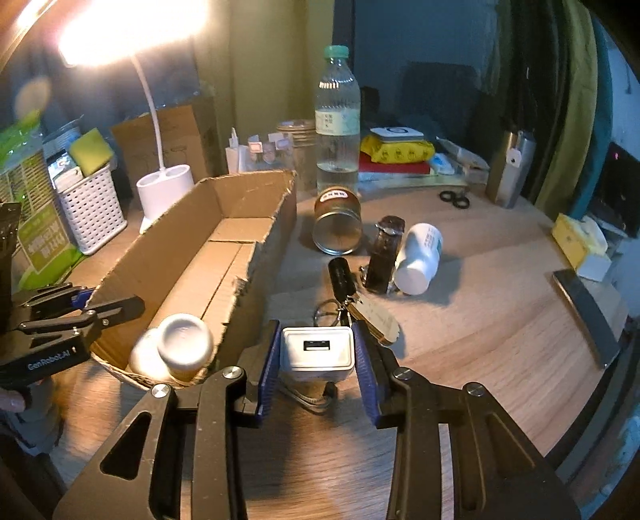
i need the depth for the black flashlight near (342,274)
Report lengths in meters.
Answer: 0.227 m
Straight-line distance, the black flashlight near (342,274) to the tin can near (338,224)? Report lengths in meters.
Answer: 0.056 m
how far the dark watch near (386,256) from the white USB charger near (317,348)
Report lengths in meters.
Answer: 0.121 m
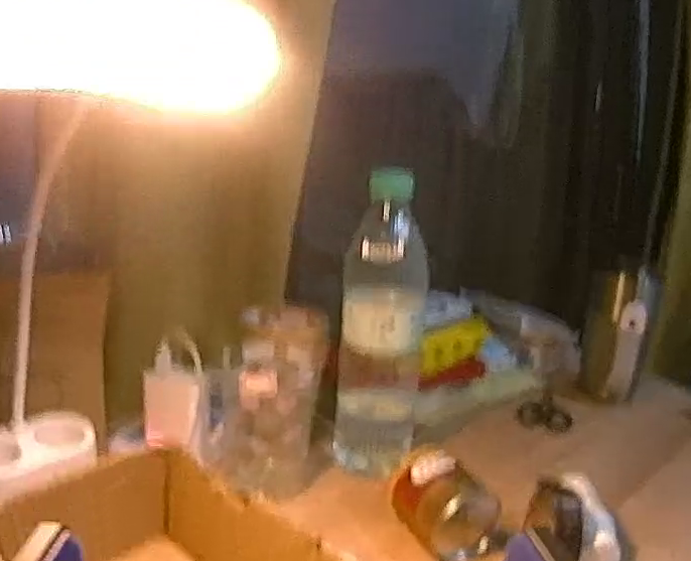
i need the depth for the point at (9,285)
Report lengths in meters.
Answer: 0.318 m
Straight-line distance, the point at (589,195) to the point at (676,542)? Report lengths in meters.
Answer: 0.946 m
how far the point at (66,252) from the point at (142,492)
Report lengths in meters.
Answer: 0.173 m
